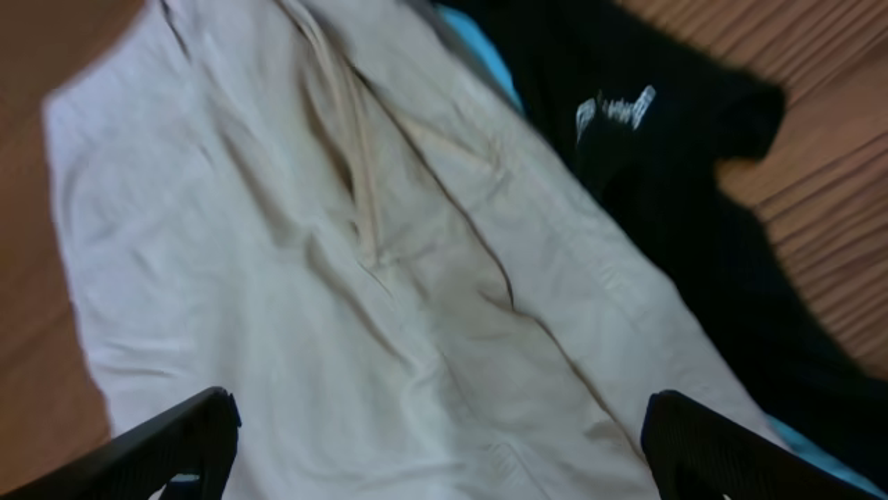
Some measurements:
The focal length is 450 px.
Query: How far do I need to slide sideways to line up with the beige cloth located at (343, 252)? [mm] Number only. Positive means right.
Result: -43
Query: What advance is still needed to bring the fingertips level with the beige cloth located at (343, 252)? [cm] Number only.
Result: 10.7
